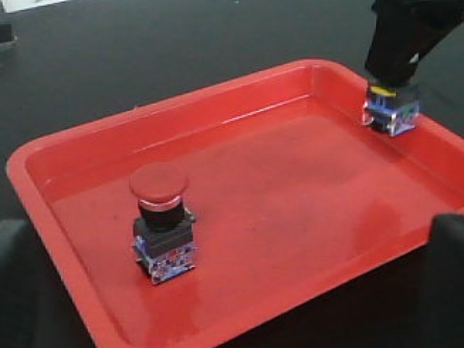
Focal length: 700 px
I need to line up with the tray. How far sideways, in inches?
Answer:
Right by 2.4 inches.
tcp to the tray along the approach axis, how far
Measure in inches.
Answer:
Around 15.0 inches.
